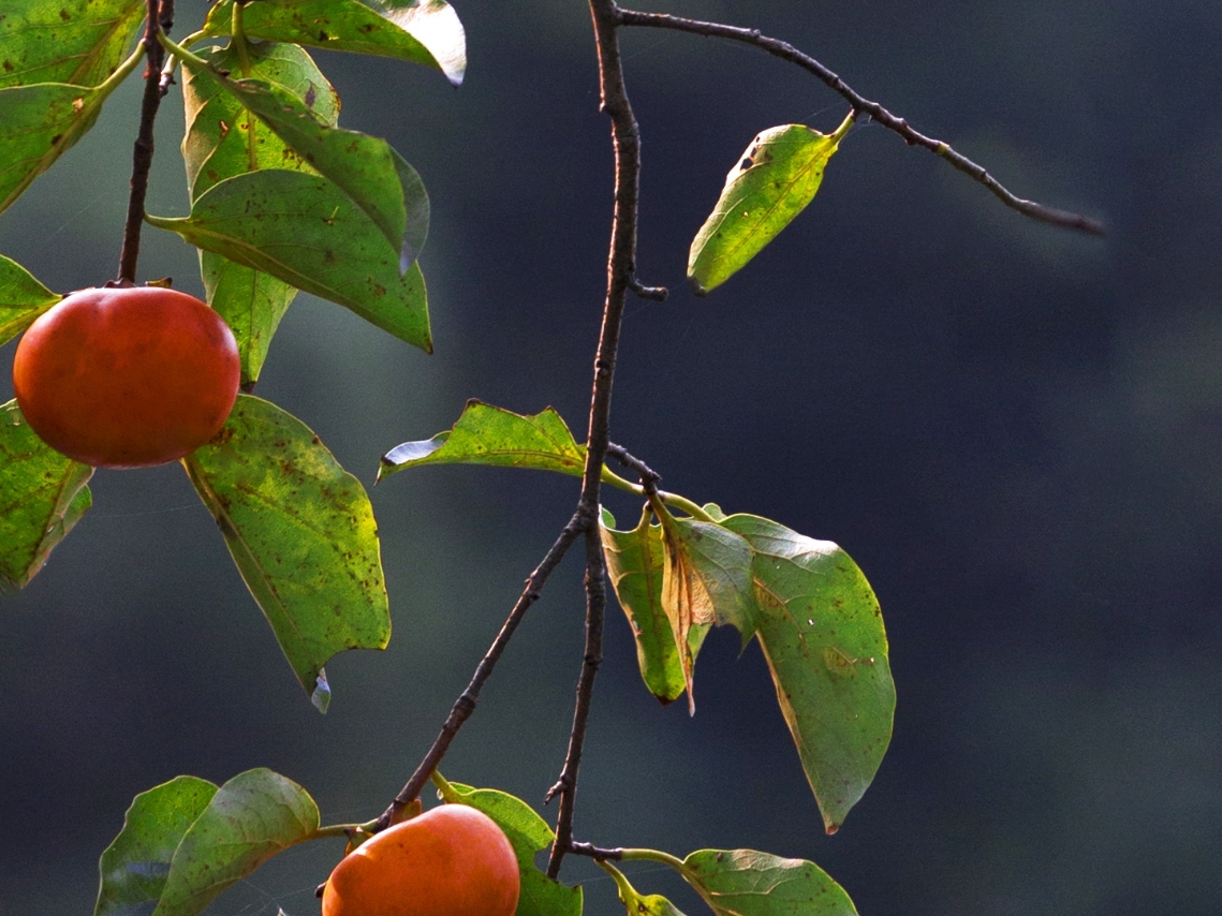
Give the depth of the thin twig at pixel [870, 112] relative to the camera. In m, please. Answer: 0.858 meters
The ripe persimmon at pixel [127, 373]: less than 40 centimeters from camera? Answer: no
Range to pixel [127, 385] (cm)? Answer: 80.0 centimeters
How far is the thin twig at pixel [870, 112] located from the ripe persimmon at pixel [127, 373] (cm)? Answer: 18.0 centimeters
